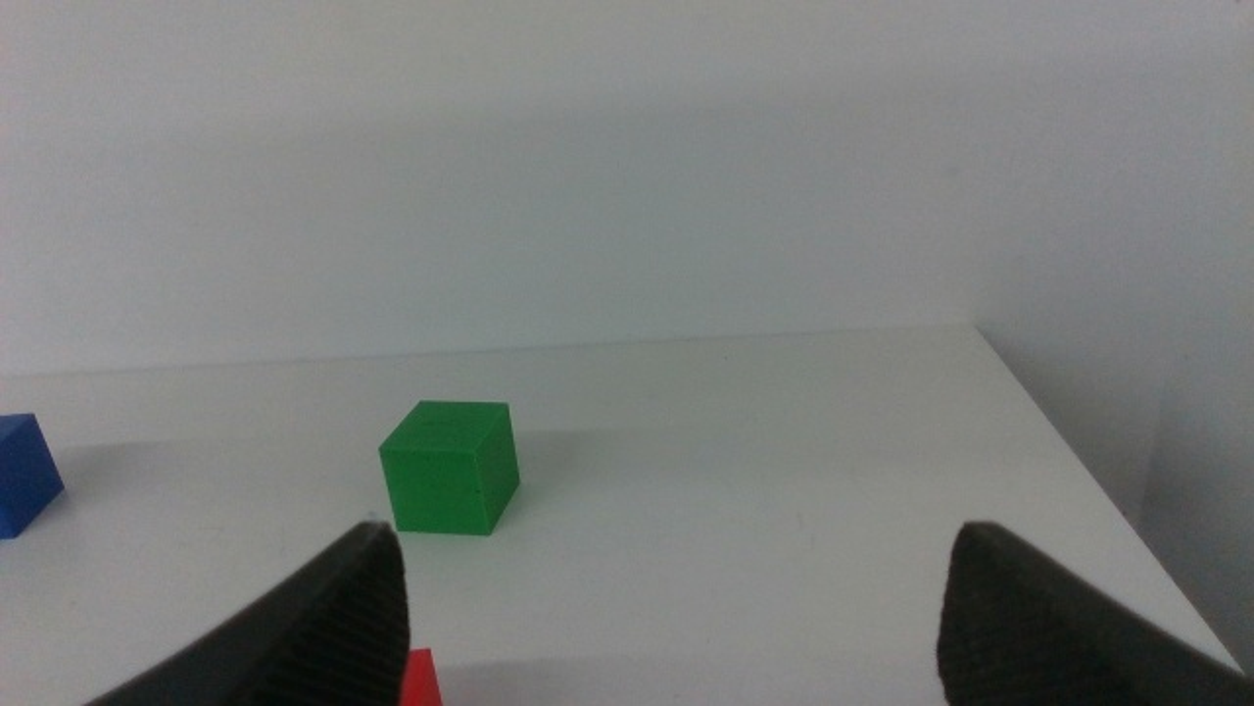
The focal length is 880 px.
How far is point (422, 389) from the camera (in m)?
0.595
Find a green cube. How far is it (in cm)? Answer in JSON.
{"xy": [451, 467], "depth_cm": 44.4}
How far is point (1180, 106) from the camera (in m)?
0.573
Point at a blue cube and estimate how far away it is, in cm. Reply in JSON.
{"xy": [20, 473], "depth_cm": 49.3}
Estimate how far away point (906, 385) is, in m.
0.567
